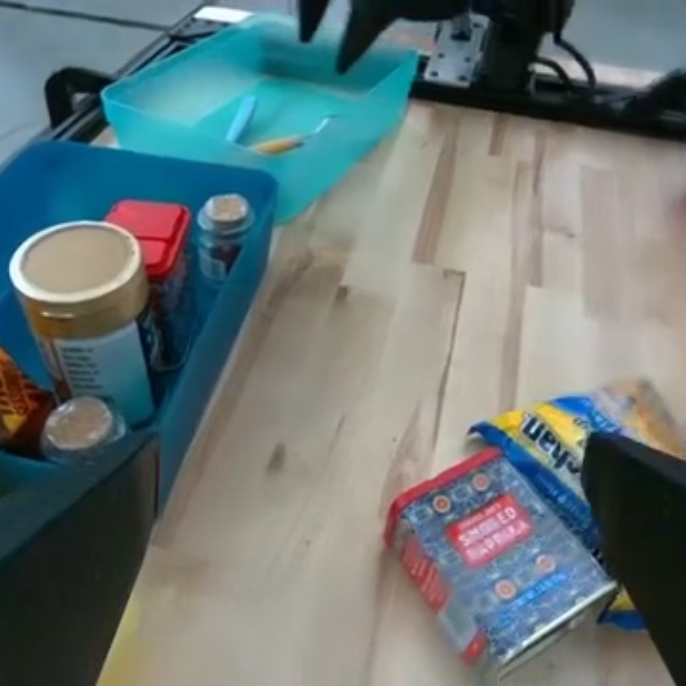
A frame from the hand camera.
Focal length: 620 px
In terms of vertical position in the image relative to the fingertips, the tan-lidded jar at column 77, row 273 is further up.
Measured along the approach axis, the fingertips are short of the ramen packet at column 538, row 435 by 8 inches.
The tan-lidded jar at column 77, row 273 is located 9 inches from the end effector's fingertips.
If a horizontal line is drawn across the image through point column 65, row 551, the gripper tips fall above it.
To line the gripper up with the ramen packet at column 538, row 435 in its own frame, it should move 4 inches to the right and 4 inches down.
